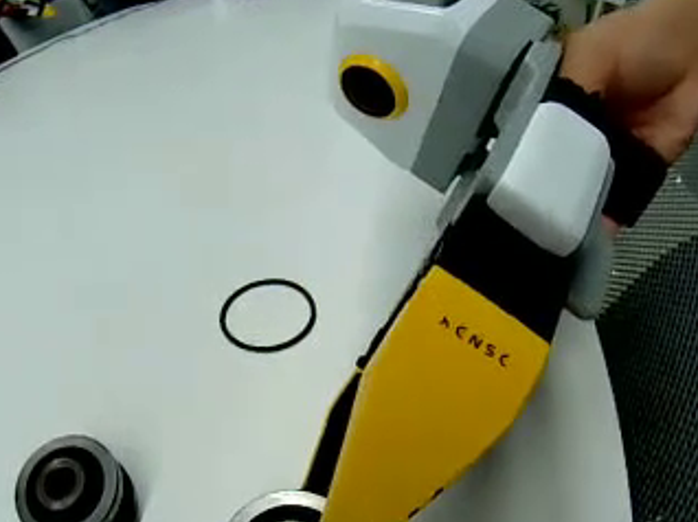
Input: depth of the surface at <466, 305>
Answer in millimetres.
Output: 85 millimetres
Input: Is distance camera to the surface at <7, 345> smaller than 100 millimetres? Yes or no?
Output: No
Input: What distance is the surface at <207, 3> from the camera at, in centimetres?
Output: 116.1 centimetres
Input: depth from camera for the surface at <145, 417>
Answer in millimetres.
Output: 162 millimetres
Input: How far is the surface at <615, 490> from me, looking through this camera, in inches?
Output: 5.5 inches
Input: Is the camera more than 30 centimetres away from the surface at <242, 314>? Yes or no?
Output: No
